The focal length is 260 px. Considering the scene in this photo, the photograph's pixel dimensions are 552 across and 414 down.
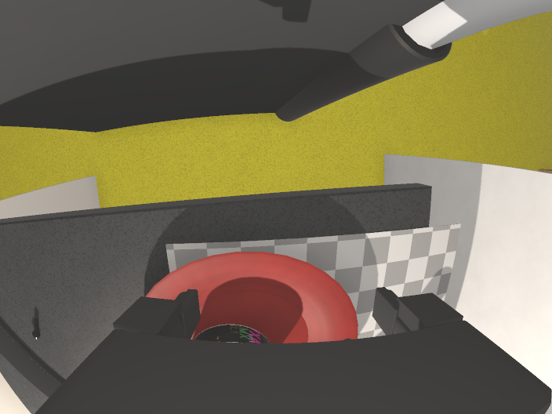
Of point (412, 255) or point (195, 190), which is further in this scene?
point (195, 190)

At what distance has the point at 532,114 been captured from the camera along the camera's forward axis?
3.312ft

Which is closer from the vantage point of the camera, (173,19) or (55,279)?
(173,19)

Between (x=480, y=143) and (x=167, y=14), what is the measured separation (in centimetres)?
133.6

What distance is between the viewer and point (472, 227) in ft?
1.683

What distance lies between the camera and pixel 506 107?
96.0cm

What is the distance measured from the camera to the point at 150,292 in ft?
0.639

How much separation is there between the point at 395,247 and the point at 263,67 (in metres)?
0.281

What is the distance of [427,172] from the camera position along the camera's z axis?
671 mm

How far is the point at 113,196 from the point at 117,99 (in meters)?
0.504

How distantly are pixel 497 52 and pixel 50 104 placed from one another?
1.784 meters

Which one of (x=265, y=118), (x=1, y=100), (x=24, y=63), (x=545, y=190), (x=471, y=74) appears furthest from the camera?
(x=471, y=74)

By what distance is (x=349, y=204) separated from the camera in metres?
0.231

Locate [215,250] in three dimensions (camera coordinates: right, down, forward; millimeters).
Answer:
(-52, 37, 220)

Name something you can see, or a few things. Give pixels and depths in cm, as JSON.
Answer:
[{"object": "bolt", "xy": [36, 332], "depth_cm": 19.8}]

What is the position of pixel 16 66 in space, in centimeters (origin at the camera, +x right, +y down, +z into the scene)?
(-25.1, -13.5, 13.9)

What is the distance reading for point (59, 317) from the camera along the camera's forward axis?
208 mm

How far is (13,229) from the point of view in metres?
0.180
